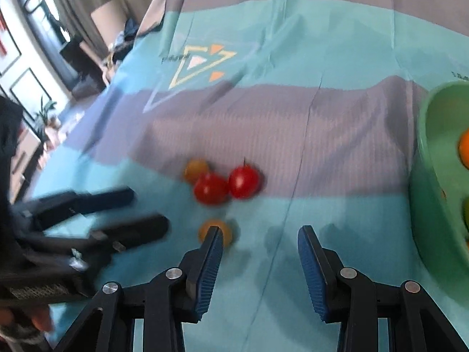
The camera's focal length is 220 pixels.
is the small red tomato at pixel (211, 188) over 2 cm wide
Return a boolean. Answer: true
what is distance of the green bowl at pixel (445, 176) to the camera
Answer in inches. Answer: around 6.1 in
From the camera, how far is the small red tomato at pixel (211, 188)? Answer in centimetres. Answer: around 18.8 cm
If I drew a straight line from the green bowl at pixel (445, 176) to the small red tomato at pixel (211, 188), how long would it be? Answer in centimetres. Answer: around 22.0 cm
